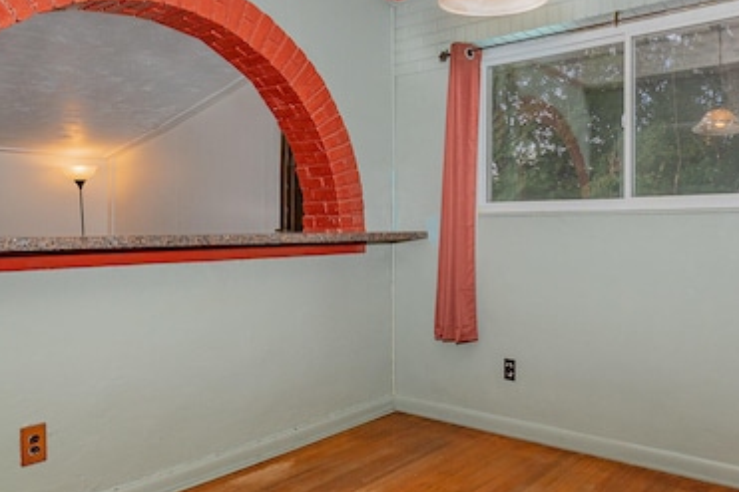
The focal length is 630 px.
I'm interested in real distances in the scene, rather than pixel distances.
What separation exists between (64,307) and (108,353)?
0.81 feet

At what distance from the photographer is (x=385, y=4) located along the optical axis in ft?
12.4

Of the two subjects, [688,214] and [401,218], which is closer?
[688,214]

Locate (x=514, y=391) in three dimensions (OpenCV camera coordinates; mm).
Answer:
(775, 766, 3279)

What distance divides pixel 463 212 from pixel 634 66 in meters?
1.13

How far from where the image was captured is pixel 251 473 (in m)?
2.99

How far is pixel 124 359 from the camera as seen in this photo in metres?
2.68

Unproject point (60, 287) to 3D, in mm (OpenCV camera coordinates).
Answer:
(-1107, 150, 2515)

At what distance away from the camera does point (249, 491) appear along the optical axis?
2792 millimetres

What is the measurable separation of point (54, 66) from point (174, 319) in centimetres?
245

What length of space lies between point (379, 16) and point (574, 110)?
1.35 meters

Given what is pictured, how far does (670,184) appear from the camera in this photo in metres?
2.70

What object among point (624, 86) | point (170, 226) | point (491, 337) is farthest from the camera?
point (170, 226)

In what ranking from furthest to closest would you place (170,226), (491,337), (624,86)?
(170,226) → (491,337) → (624,86)

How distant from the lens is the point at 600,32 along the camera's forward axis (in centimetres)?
292

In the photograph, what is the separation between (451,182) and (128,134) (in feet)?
13.1

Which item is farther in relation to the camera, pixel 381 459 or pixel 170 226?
pixel 170 226

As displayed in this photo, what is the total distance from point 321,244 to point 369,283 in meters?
0.51

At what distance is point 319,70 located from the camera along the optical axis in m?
3.38

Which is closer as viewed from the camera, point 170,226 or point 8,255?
point 8,255

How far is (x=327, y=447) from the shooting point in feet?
10.7

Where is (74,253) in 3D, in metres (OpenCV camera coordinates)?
(-1.07, 0.03, 2.53)

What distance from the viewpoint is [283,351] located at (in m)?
3.25
